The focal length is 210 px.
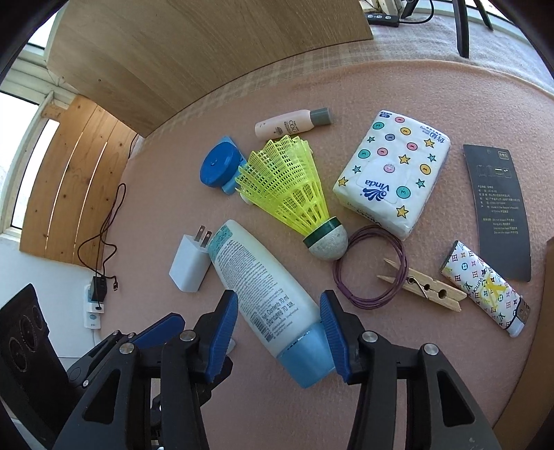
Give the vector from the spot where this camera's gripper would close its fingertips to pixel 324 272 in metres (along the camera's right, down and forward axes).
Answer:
(0.031, -0.014, 0.014)

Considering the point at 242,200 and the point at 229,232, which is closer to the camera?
the point at 229,232

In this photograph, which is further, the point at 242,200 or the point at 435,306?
the point at 242,200

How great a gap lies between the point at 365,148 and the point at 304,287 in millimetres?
102

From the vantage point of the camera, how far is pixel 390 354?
6.3 cm

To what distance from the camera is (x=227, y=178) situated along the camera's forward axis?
0.196 meters

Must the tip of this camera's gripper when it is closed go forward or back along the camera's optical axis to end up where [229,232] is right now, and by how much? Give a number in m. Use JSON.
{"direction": "forward", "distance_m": 0.041}

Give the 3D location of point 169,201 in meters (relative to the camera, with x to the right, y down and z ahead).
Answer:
(-0.152, -0.056, 0.271)

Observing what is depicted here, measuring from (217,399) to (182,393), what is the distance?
6.69 inches

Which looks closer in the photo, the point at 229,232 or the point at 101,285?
the point at 229,232

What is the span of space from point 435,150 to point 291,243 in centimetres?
12.1

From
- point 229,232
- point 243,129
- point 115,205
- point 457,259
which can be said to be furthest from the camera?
point 115,205

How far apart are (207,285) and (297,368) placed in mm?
125

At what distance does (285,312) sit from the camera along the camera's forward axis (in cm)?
12.3

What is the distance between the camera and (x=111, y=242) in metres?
0.403

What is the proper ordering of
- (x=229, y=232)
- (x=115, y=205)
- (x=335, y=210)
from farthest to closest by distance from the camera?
1. (x=115, y=205)
2. (x=229, y=232)
3. (x=335, y=210)

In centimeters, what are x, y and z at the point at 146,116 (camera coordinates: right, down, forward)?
(-29.5, -28.1, 35.5)

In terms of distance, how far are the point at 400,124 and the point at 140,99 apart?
47.1cm

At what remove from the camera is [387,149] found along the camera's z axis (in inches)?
4.23

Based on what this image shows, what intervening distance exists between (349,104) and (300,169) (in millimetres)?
102

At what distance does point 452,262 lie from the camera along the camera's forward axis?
0.304 feet

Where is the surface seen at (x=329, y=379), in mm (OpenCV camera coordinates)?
(36, 97, 124)

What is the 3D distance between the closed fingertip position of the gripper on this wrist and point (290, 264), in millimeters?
35

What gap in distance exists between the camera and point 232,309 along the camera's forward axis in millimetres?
106

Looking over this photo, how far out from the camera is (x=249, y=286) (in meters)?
0.141

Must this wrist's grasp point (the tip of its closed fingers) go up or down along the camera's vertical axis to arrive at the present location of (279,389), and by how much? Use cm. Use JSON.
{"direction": "down", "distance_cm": 8.2}

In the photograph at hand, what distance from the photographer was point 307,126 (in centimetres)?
16.3
